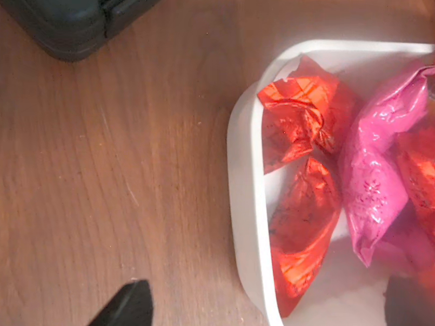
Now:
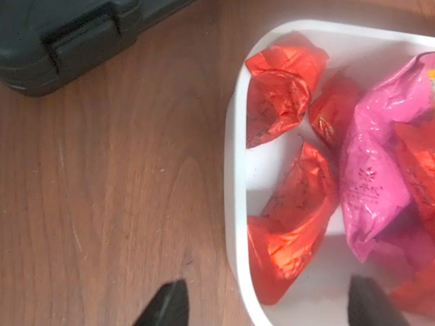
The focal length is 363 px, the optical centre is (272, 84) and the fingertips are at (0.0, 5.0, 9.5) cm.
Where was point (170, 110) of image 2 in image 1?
[198, 64]
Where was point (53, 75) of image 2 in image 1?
[100, 38]
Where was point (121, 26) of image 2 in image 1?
out of view
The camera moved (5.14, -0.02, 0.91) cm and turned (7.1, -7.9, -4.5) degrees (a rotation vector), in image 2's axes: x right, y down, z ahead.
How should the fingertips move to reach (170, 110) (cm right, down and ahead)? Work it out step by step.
Match in image 1: (198, 64)
Lens distortion: small
Corrected for the turn = (198, 64) rotated by (-7.1, 7.9, 4.5) degrees = (249, 105)
Shift in x = 249 - 170 = 79 px
Pixels from centre = 249 - 272 = -23 px
Depth = (focal length × move right - pixels from centre × move ahead) / shift = (363 × 5.14 - (-23) × 0.91) / 79 = (1865.82 - (-20.93)) / 79 = 1886.75 / 79 = 23.9 cm
Right of the camera = (x - centre x) × depth / focal length = (170 - 272) × 23.9 / 363 = -6.7 cm
Down from the camera = (y - centre y) × depth / focal length = (110 - 84) × 23.9 / 363 = 1.7 cm
From the fingertips = (right, down, depth) - fingertips = (-6.7, 1.7, 23.9) - (0.0, 5.0, 9.5) = (-6.7, -3.3, 14.4) cm
Between the fingers? no
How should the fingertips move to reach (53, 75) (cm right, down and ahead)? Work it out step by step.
Match in image 1: (100, 38)
Lens distortion: small
Corrected for the turn = (100, 38) rotated by (-7.1, 7.9, 4.5) degrees = (161, 74)
Shift in x = 161 - 53 = 108 px
Pixels from centre = 161 - 272 = -111 px
Depth = (focal length × move right - pixels from centre × move ahead) / shift = (363 × 5.14 - (-111) × 0.91) / 108 = (1865.82 - (-101.01)) / 108 = 1966.83 / 108 = 18.2 cm
Right of the camera = (x - centre x) × depth / focal length = (53 - 272) × 18.2 / 363 = -11.0 cm
Down from the camera = (y - centre y) × depth / focal length = (75 - 84) × 18.2 / 363 = -0.5 cm
From the fingertips = (right, down, depth) - fingertips = (-11.0, -0.5, 18.2) - (0.0, 5.0, 9.5) = (-11.0, -5.5, 8.7) cm
Between the fingers? no
